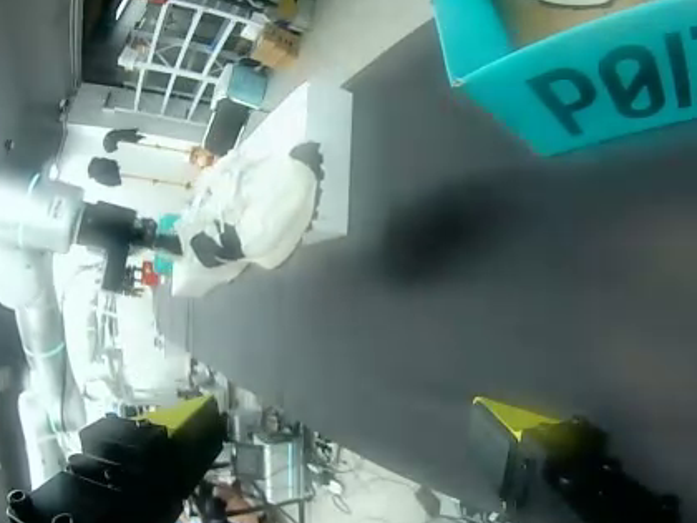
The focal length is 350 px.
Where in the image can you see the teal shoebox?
(659, 57)

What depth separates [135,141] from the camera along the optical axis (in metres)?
4.05

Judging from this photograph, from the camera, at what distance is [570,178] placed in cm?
29.5

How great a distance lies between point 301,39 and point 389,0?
139.4cm

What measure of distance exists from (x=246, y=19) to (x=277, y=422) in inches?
136.23

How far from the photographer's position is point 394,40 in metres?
1.80

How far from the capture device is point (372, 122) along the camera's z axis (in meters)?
0.57

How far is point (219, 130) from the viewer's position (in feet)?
5.50

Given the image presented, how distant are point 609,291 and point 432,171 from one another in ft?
0.91

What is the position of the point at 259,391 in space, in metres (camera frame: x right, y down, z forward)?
(-0.232, 0.334, 0.847)

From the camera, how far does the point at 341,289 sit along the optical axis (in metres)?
0.60

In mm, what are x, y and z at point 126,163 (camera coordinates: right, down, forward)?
(-3049, -1385, 4017)

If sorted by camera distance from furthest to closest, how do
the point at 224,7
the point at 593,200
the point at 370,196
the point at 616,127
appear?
the point at 224,7 → the point at 370,196 → the point at 593,200 → the point at 616,127

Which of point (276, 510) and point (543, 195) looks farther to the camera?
point (276, 510)

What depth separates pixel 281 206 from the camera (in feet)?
1.00

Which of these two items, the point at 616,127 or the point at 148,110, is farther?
the point at 148,110

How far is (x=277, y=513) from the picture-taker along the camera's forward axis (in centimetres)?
222.4

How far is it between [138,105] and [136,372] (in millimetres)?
3700
